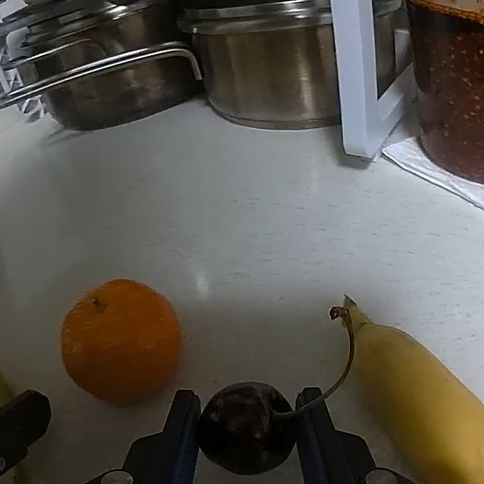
[request] In a mirrored copy of the camera image, which side of the orange at (121,333) would the dark wrinkled fruit at (242,432) appear on: right or left?
[reply] Left.
[request] If the dark wrinkled fruit at (242,432) and the banana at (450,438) were accidentally swapped, on which side of the banana would the dark wrinkled fruit at (242,432) then be, right or left?
[reply] Right.
[request] If the arm on the image's right takes whichever of the two is further right, which does it take, the banana or the orange at (121,333)?
[reply] The banana.
